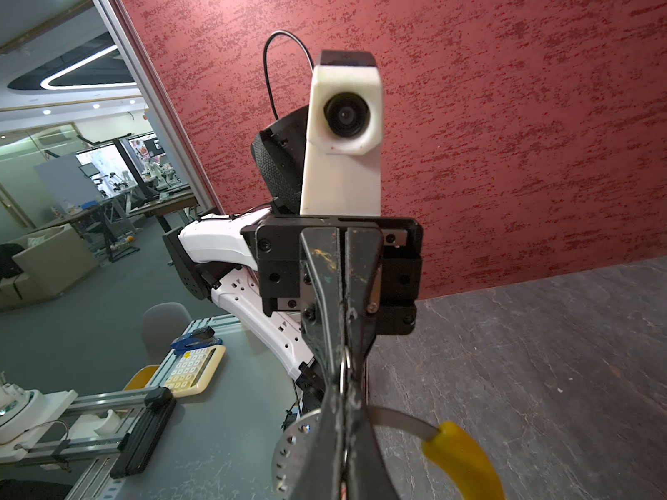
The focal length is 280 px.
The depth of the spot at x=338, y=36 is 50.6 centimeters.
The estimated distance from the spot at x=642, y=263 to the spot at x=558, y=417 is 41.5 centimeters.
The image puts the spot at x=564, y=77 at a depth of 49.5 centimeters.
